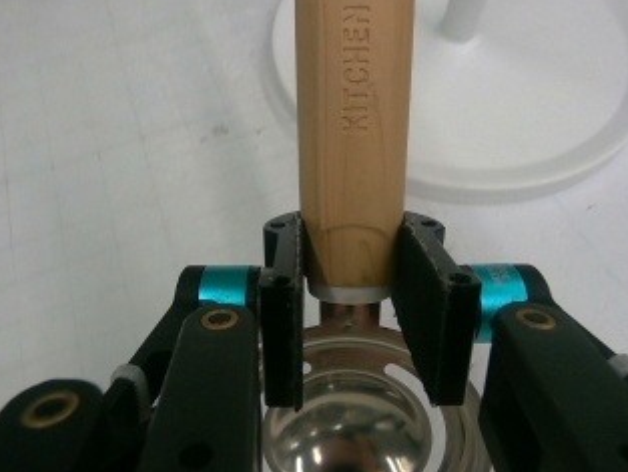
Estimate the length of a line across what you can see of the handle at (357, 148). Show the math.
Real span: about 2.3 cm
Opposite edges: (299, 148), (406, 148)
Apparent span = 406 - 299 = 107 px
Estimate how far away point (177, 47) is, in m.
0.260
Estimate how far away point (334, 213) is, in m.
0.095
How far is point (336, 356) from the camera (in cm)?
9.0
